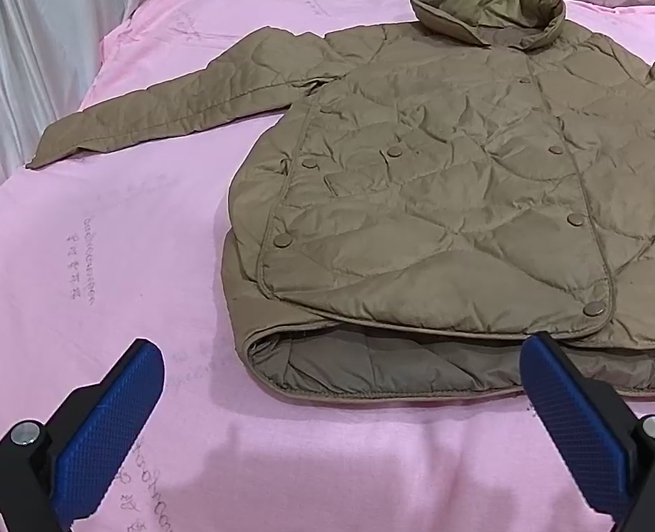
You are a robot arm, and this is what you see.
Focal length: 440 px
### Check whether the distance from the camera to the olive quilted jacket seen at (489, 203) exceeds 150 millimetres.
Yes

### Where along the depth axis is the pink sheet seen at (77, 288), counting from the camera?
Approximately 322 millimetres.

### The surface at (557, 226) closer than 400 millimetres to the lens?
Yes

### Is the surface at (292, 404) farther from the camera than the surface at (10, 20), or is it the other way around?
The farther one is the surface at (10, 20).

